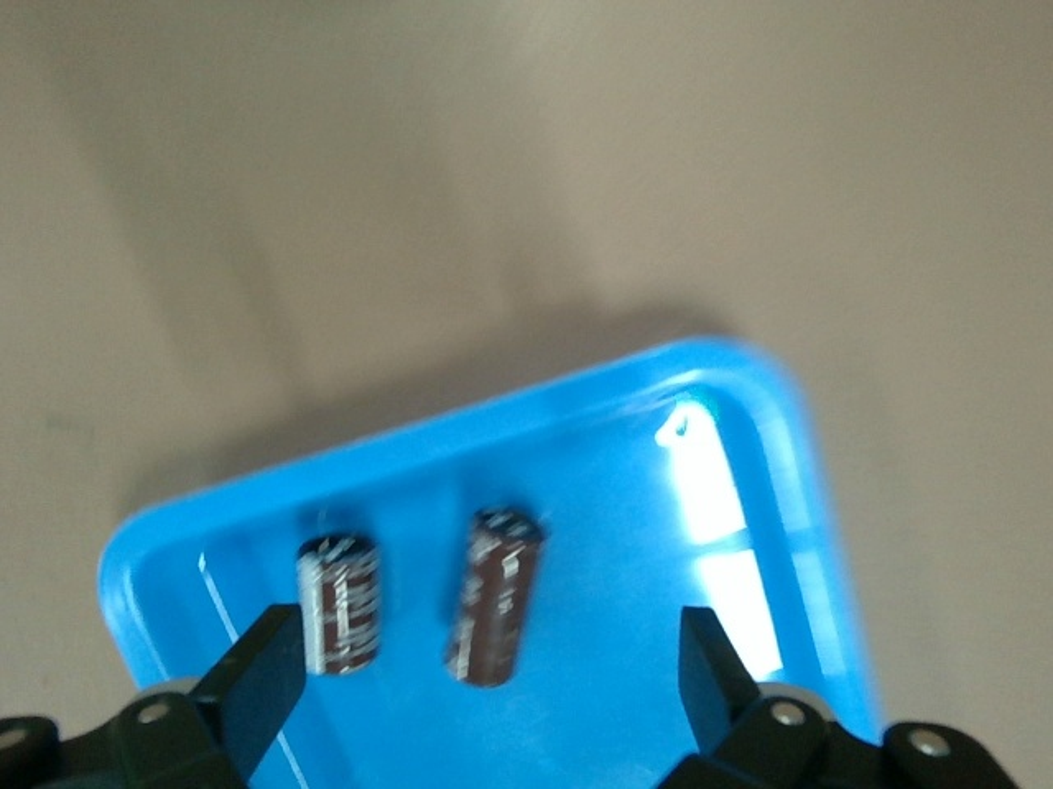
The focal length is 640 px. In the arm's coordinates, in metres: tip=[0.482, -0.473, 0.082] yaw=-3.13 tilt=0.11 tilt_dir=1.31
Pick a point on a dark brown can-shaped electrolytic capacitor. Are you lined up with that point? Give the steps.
Dark brown can-shaped electrolytic capacitor: pixel (505, 541)
Spot straight below the gripper: (506, 552)
Gap right in the image ~ 0.000 m
Gap up in the image ~ 0.003 m
Image right, in the arm's axes = (cos(yaw), sin(yaw)) = (cos(-3.13), sin(-3.13)) = (-1.000, -0.012)
Image up, in the arm's axes = (-sin(yaw), cos(yaw)) = (0.012, -1.000)
Move = gap right * image right + gap up * image up = 0.000 * (-1.000, -0.012) + 0.003 * (0.012, -1.000) = (0.000, -0.003) m
Goal = tip + move = (0.482, -0.473) + (0.000, -0.003) = (0.482, -0.476) m
Length of the move = sqrt(0.000**2 + (-0.003)**2) = 0.003 m
Lined up (within 0.02 m)? 0.003 < 0.02, so yes
